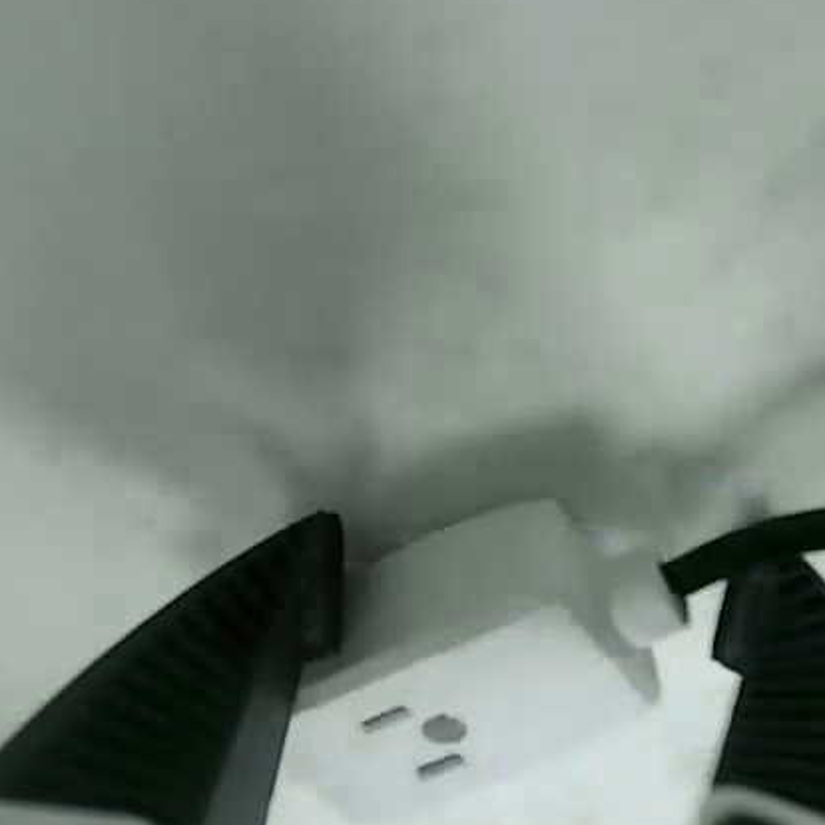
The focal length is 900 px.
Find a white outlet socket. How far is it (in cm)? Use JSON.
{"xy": [481, 654], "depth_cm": 11.7}
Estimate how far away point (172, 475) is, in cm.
13.0
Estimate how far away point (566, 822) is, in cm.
16.7
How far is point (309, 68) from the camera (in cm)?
9.7
